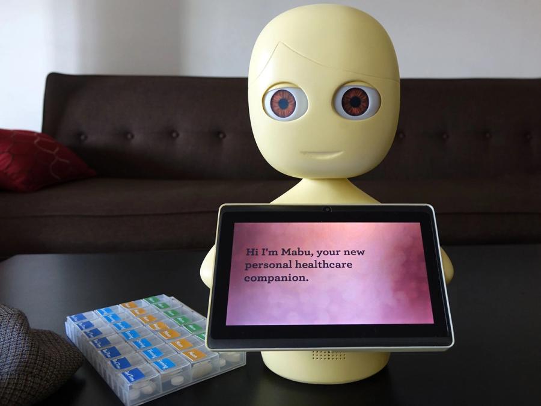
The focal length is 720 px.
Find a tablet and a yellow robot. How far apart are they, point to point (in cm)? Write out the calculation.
Tablet: at (329, 278), depth ≈ 70.0 cm
Yellow robot: at (324, 133), depth ≈ 73.4 cm
Gap in the image plane ≈ 14.3 cm
Depth gap = 73.4 − 70.0 = 3.4 cm
Distance = √(gap in the image plane² + depth gap²) = √(14.3² + 3.4²) = 14.7 cm
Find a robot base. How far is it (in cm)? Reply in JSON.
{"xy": [324, 366], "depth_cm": 71.8}
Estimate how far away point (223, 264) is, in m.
0.707
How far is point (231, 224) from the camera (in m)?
0.722
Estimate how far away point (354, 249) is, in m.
0.709
